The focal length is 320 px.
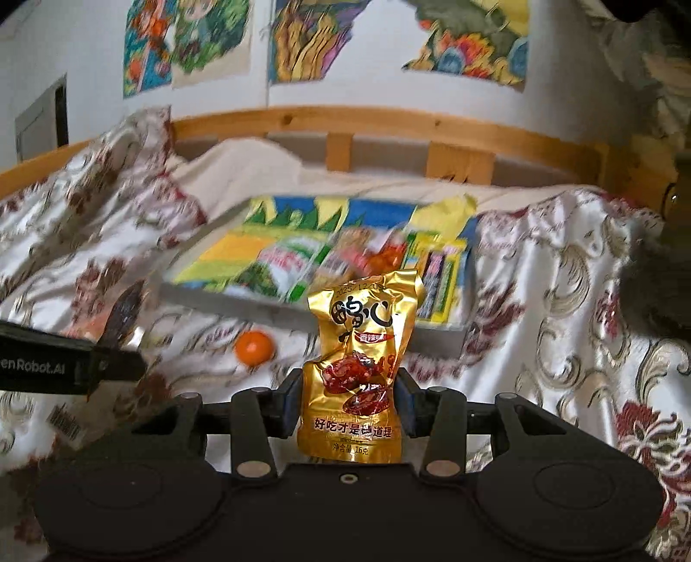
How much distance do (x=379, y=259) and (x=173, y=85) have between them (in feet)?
2.586

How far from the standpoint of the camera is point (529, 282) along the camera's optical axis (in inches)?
10.96

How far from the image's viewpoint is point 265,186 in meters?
0.530

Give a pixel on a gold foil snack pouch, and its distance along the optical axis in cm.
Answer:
(358, 368), 13.8 cm

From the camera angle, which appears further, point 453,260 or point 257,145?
point 257,145

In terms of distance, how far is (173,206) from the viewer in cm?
47.1

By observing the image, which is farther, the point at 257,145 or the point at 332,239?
the point at 257,145

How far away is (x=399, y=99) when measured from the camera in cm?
53.5

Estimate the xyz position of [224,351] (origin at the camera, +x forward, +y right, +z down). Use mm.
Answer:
(265, -109, 46)

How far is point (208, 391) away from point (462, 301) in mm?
212

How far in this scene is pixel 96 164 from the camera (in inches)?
15.68

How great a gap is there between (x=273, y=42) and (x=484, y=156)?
50.8cm

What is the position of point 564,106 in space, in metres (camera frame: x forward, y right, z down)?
(0.431, 0.409, -0.365)

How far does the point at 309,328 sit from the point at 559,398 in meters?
0.215

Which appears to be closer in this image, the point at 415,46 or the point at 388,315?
the point at 388,315

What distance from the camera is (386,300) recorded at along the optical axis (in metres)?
0.155

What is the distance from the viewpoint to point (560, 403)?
0.636ft

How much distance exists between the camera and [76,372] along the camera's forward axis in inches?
3.49
